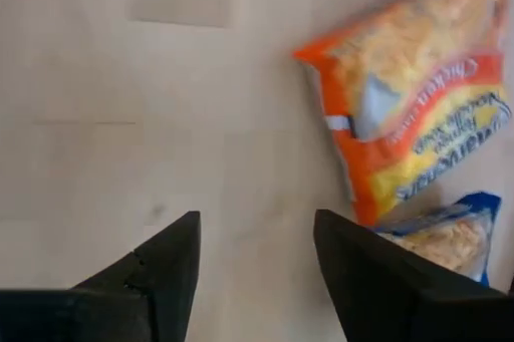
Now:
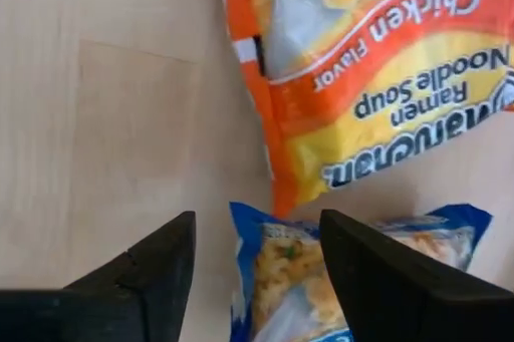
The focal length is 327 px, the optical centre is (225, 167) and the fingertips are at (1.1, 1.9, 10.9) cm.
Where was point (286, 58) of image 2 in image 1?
[372, 126]
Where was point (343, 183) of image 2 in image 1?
[410, 196]
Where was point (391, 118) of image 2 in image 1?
[434, 149]
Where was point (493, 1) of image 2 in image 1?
[484, 66]
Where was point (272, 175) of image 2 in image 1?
[354, 198]
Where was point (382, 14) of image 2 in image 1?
[424, 88]
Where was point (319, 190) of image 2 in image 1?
[394, 203]
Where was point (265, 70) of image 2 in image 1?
[356, 134]
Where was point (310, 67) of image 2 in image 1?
[388, 129]
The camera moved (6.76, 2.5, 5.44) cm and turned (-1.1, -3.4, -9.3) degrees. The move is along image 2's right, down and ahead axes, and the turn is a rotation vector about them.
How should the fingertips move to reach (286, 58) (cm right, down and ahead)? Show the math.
Match in image 1: (372, 126)
Lens distortion: small
Without the rotation = (372, 126) rotated by (1.1, 3.4, 9.3) degrees = (402, 145)
Parallax in x = 402 - 286 = 116 px
Pixels from centre = 402 - 225 = 177 px
Depth = (focal length * move right - pixels from centre * move ahead) / parallax = (327 * 6.76 - 177 * 5.44) / 116 = (2210.52 - 962.88) / 116 = 1247.64 / 116 = 10.8 cm
Right of the camera = (x - centre x) * depth / focal length = (286 - 225) * 10.8 / 327 = 2.0 cm
Down from the camera = (y - centre y) * depth / focal length = (58 - 167) * 10.8 / 327 = -3.6 cm
From the fingertips = (right, down, depth) - fingertips = (2.0, -3.6, 10.8) - (1.1, 1.9, 10.9) = (0.9, -5.5, -0.1) cm
Would the fingertips close on that exact spot? no
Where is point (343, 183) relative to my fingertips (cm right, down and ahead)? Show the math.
Match in image 1: (410, 196)
Lens distortion: small
Without the rotation = (410, 196) rotated by (1.1, 3.4, 9.3) degrees = (429, 223)
Parallax in x = 429 - 343 = 86 px
Pixels from centre = 429 - 225 = 204 px
Depth = (focal length * move right - pixels from centre * move ahead) / parallax = (327 * 6.76 - 204 * 5.44) / 86 = (2210.52 - 1109.76) / 86 = 1100.76 / 86 = 12.8 cm
Right of the camera = (x - centre x) * depth / focal length = (343 - 225) * 12.8 / 327 = 4.6 cm
Down from the camera = (y - centre y) * depth / focal length = (183 - 167) * 12.8 / 327 = 0.6 cm
From the fingertips = (right, down, depth) - fingertips = (4.6, 0.6, 12.8) - (1.1, 1.9, 10.9) = (3.5, -1.3, 1.9) cm
Would the fingertips close on that exact spot? no
